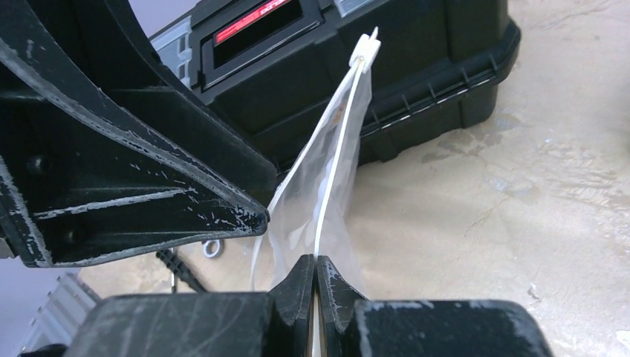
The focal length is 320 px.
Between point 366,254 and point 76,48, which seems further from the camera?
point 366,254

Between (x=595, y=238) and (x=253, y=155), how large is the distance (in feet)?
1.057

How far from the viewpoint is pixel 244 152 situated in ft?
0.523

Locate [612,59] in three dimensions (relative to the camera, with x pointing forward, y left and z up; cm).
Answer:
(35.0, -32.0, 13.5)

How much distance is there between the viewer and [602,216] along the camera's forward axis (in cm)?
29.7

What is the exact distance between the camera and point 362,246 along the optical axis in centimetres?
38.4

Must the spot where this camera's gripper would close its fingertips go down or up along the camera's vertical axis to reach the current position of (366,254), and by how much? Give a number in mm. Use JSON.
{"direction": "down", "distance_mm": 49}

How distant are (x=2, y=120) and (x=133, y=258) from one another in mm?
521

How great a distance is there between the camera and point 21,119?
4.00 inches

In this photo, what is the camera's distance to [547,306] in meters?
0.289

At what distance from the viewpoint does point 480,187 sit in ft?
1.162

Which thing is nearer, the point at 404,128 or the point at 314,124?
the point at 314,124

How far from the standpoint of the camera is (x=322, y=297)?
0.299 ft

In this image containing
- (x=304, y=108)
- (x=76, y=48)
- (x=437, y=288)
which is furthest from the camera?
(x=437, y=288)

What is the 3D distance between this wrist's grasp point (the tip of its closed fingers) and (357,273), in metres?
0.230

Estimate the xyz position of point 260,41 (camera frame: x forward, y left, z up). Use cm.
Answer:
(29.4, 5.5, 12.9)

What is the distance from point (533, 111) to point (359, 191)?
219 millimetres

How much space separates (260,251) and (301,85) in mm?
251

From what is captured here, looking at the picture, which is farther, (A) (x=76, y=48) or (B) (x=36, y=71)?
(A) (x=76, y=48)

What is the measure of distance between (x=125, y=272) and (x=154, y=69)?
0.512 metres

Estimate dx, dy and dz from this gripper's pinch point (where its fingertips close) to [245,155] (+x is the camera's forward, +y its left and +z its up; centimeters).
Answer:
(1.4, 3.5, 5.0)

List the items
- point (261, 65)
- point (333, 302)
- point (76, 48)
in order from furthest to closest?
point (261, 65), point (76, 48), point (333, 302)

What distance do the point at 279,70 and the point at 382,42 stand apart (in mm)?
86

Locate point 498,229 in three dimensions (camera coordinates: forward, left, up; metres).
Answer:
(0.330, -0.184, -0.048)

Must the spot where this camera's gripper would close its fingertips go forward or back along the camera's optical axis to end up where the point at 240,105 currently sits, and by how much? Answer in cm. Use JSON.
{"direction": "forward", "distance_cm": 13.9}

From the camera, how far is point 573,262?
293 mm

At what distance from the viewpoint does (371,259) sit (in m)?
0.373
